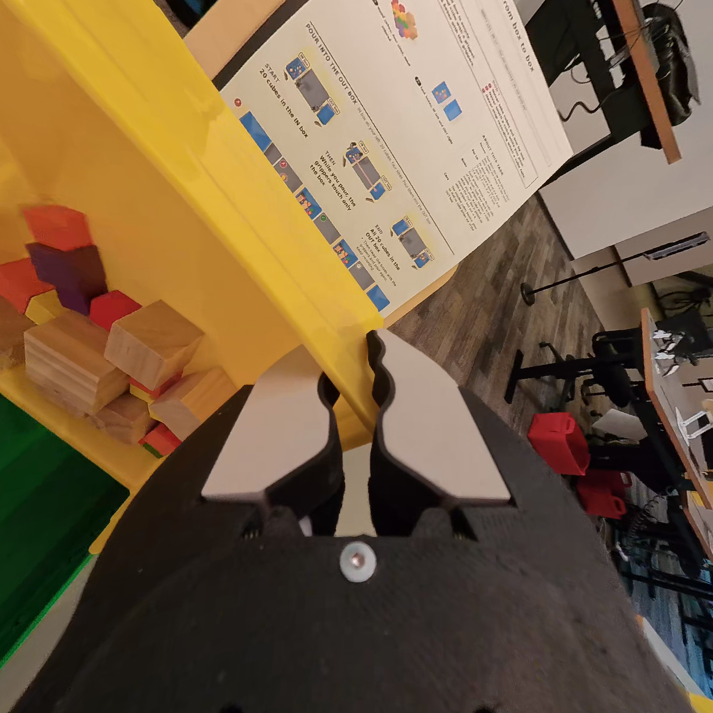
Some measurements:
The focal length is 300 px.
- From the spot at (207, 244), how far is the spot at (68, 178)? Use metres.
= 0.079
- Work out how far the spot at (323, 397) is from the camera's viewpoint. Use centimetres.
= 9.2
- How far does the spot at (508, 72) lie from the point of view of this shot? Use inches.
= 13.8
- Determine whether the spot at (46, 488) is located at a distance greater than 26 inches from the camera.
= no
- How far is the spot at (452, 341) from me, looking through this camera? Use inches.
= 81.6
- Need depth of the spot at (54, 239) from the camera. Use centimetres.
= 17.7
